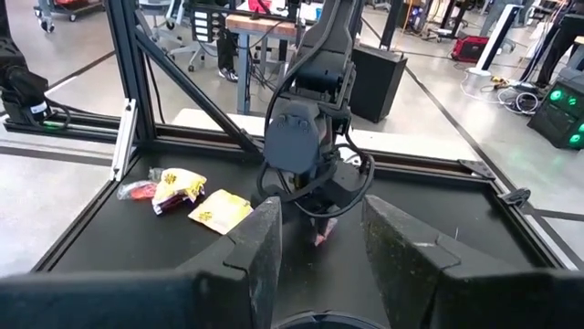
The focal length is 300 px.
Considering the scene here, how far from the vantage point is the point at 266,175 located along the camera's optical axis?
0.578m

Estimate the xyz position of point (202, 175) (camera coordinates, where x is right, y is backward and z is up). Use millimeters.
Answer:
(-166, -556, -23)

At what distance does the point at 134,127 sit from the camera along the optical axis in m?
0.549

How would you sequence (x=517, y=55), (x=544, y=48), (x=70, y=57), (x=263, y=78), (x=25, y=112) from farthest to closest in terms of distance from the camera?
(x=517, y=55) > (x=544, y=48) > (x=70, y=57) > (x=263, y=78) > (x=25, y=112)

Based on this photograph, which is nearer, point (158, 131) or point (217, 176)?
point (217, 176)

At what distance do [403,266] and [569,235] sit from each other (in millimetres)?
2406

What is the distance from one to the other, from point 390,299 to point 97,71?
134.56 inches

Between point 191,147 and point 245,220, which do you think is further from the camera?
point 191,147

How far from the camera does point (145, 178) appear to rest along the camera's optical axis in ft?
1.734

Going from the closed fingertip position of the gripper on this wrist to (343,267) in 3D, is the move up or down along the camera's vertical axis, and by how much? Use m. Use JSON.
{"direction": "down", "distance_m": 0.134}

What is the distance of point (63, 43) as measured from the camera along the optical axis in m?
3.298

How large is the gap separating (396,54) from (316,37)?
2.455 metres

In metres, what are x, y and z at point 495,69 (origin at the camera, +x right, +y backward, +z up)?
(2.847, -4.080, 1.287)

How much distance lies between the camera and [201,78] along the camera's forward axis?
2921 mm

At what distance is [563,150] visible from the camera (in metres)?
2.704

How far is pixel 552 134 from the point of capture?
281.5cm

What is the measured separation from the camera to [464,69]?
4.468m

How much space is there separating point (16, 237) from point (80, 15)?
5169 millimetres

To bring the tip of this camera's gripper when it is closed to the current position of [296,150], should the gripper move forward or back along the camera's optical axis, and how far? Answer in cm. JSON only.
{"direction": "forward", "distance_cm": 20.9}

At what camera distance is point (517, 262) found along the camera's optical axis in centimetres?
47.8

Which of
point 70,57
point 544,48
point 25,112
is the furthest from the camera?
point 544,48

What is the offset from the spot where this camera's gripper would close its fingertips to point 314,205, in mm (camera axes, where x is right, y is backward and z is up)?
(22, -296, -39)

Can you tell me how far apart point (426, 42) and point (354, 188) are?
5.769m

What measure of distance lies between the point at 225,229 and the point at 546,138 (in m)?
3.563

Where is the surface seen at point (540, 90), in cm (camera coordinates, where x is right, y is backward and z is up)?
(279.5, -328.7, 80.2)

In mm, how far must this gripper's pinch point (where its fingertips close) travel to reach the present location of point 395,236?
36

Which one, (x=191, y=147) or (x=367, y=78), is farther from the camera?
(x=367, y=78)
